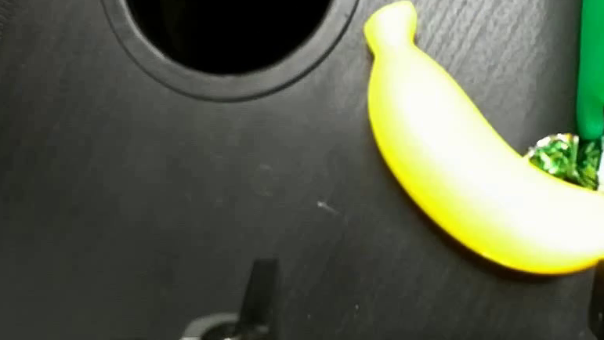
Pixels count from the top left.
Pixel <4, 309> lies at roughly 20 cm from the camera.
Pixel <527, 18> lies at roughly 18 cm from the camera.
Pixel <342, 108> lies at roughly 19 cm from the camera.
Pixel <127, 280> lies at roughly 20 cm from the camera.
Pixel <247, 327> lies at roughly 12 cm from the camera.
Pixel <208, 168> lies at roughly 19 cm from the camera.
